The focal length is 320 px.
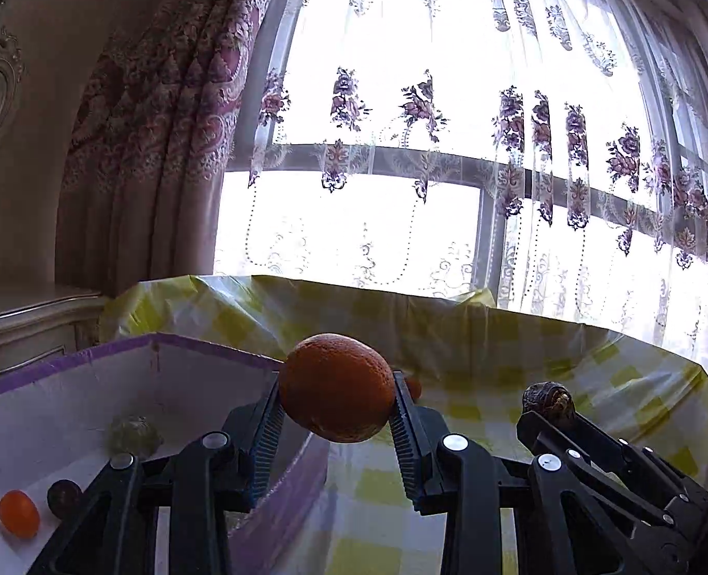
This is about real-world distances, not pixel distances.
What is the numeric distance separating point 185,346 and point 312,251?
16.89 inches

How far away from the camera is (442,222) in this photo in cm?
76.4

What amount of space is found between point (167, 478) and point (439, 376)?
0.617 meters

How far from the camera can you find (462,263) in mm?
772

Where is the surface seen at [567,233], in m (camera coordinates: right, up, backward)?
(0.513, 0.135, -0.634)

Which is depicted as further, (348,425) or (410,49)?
(410,49)

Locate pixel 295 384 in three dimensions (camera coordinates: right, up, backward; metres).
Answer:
(-0.018, -0.030, -0.095)

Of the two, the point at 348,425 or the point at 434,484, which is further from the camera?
the point at 348,425

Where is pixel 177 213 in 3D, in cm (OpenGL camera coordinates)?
(-34.4, 15.0, -54.5)

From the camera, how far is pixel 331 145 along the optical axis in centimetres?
70.7

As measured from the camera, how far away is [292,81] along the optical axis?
0.715 meters

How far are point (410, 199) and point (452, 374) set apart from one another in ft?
1.271

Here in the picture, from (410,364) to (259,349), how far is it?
30.3 centimetres

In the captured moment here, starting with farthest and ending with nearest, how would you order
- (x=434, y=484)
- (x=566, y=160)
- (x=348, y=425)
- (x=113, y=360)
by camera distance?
1. (x=566, y=160)
2. (x=113, y=360)
3. (x=348, y=425)
4. (x=434, y=484)

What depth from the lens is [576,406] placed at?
0.447m

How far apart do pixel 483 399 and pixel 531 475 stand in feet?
1.805

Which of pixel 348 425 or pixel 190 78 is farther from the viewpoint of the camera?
pixel 190 78

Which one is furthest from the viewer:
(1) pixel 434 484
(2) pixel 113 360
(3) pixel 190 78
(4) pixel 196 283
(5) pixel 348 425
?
(3) pixel 190 78

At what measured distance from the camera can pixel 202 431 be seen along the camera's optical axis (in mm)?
335

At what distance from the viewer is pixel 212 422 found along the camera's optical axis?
1.102ft

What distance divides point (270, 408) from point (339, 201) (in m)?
0.668

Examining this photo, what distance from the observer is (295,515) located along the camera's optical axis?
197mm

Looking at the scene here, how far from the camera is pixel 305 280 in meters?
0.727
